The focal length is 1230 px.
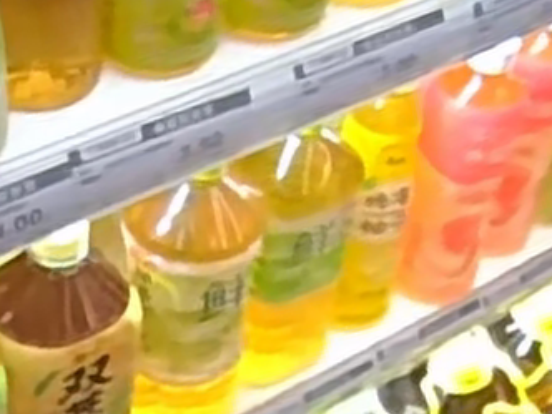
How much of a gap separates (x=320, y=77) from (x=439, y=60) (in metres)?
0.084

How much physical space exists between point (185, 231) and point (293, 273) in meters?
0.091

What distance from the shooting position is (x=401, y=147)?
796 mm

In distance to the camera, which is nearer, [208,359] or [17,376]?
[17,376]

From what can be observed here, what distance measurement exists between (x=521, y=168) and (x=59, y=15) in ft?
1.486

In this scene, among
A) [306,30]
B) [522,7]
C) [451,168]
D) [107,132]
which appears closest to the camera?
[107,132]

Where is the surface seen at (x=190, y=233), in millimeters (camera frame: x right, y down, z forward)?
(-49, 15, 703)

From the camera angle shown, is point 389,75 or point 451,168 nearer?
point 389,75

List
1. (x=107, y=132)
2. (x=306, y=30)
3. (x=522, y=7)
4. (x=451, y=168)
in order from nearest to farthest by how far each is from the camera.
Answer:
1. (x=107, y=132)
2. (x=306, y=30)
3. (x=522, y=7)
4. (x=451, y=168)

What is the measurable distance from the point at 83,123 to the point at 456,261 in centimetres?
41.8

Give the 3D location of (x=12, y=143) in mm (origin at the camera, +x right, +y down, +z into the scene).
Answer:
(-116, -28, 538)

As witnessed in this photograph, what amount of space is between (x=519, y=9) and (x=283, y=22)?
0.153m

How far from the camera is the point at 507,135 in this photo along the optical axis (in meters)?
0.833

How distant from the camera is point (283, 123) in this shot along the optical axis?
2.015 ft

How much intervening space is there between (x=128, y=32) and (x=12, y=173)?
0.295 ft

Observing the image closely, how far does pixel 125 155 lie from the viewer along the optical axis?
1.833ft

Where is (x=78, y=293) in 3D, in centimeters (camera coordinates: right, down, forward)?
(-11.0, 4.8, 68.4)

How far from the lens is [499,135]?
826 millimetres

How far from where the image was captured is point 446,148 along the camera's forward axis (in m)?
0.829

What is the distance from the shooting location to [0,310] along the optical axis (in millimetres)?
658

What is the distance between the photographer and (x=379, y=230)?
82.8cm

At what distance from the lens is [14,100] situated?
1.855ft

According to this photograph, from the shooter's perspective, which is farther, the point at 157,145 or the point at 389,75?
the point at 389,75
